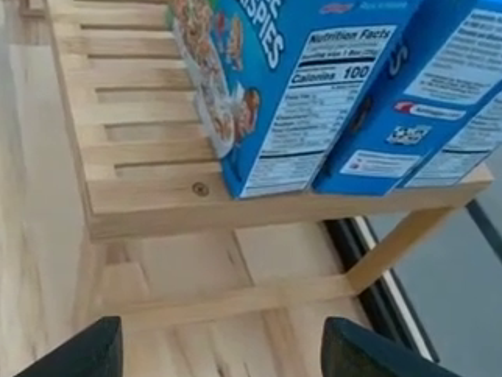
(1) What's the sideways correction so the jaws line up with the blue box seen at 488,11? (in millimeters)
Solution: Right by 100 mm.
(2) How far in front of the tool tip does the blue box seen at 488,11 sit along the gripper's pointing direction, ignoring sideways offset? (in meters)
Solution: 0.101 m.
